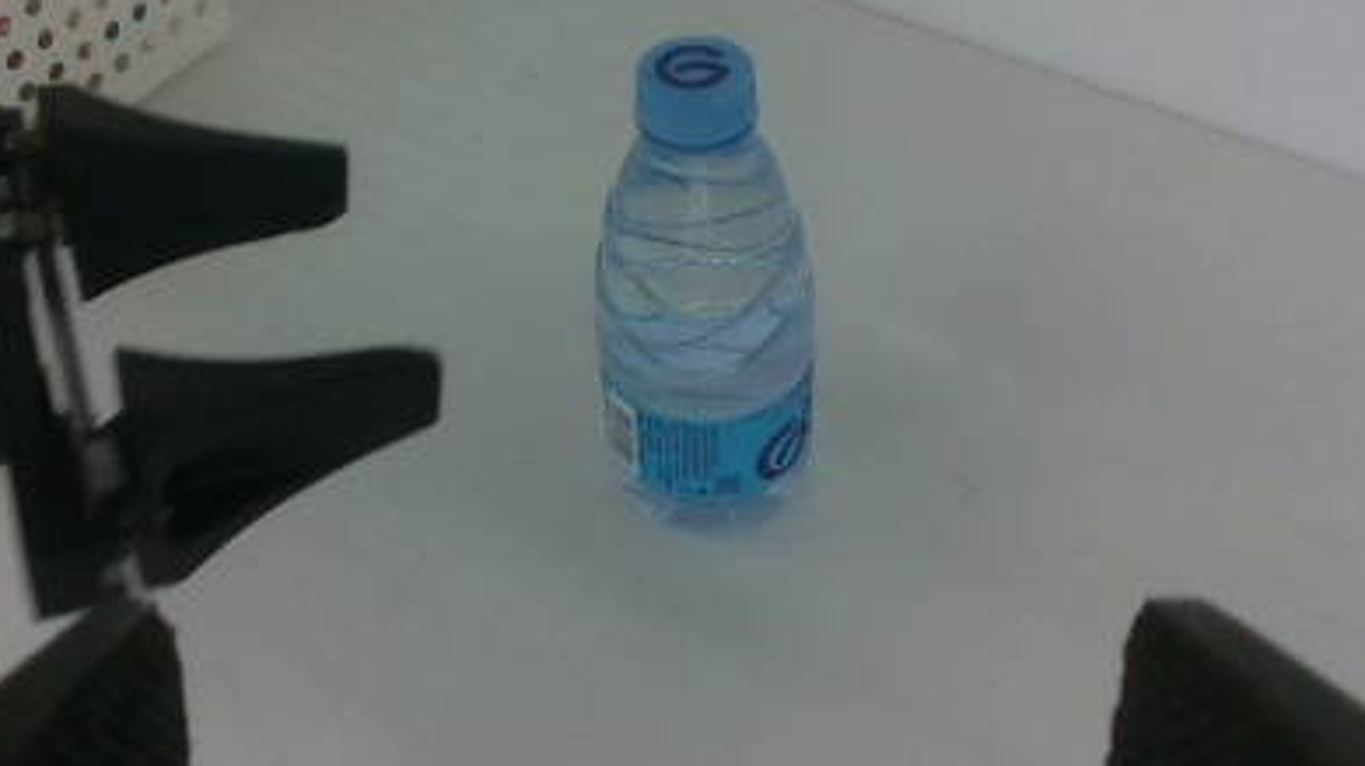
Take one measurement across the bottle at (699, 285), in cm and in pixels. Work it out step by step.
Physical size ≈ 6.0 cm
Edge pixels: (596, 285), (810, 285)
Size in pixels = 810 − 596 = 214 px
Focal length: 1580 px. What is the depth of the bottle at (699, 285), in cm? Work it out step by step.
Distance from the camera = focal length × physical size ÷ size in pixels = 1580 × 6.0 ÷ 214 = 44.3 cm
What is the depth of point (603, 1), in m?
0.718
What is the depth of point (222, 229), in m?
0.391
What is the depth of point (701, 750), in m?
0.453
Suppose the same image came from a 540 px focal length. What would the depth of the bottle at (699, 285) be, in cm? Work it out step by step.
Distance from the camera = focal length × physical size ÷ size in pixels = 540 × 6.0 ÷ 214 = 15.1 cm
